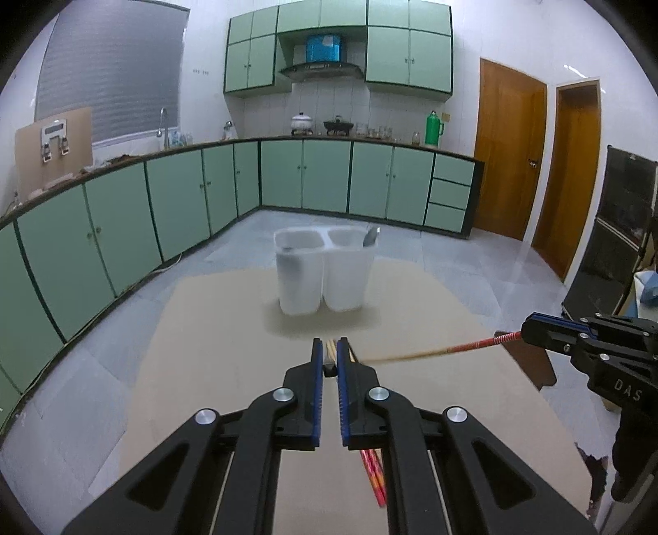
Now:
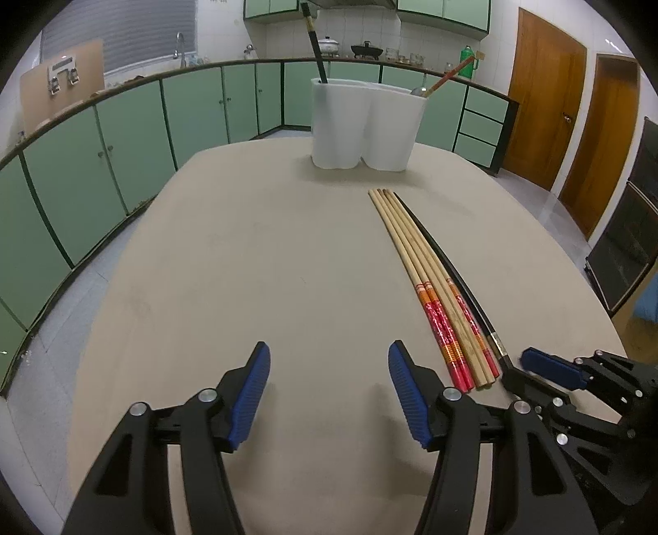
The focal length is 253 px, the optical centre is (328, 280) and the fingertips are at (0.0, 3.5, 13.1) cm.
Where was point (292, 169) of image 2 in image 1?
[260, 315]
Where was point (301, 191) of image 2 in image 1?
[270, 345]
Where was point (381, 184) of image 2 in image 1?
[337, 330]
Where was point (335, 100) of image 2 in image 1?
[294, 262]
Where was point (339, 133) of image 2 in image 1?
[300, 288]
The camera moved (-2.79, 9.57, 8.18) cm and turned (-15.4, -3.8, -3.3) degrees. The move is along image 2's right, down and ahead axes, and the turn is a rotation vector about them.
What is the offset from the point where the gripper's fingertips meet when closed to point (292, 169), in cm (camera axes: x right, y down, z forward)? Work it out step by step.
Match in image 1: (260, 315)
Lens distortion: too large to triangulate
Depth ≈ 31.9 cm
Right of the camera ≈ -5.0 cm
Down from the camera ≈ -15.1 cm
Offset = (right, down, depth) - fingertips = (-5.0, -15.1, 31.9) - (0.0, 3.5, 13.1) = (-5.0, -18.6, 18.8) cm
Would closing now pinch that exact spot? no
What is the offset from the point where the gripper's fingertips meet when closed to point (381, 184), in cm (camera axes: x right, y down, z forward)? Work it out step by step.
Match in image 1: (337, 330)
Lens distortion: too large to triangulate
Depth ≈ 30.2 cm
Right of the camera ≈ 6.7 cm
Down from the camera ≈ -12.2 cm
Offset = (right, down, depth) - fingertips = (6.7, -12.2, 30.2) - (0.0, 3.5, 13.1) = (6.7, -15.7, 17.1) cm
Would closing now pinch that exact spot? no
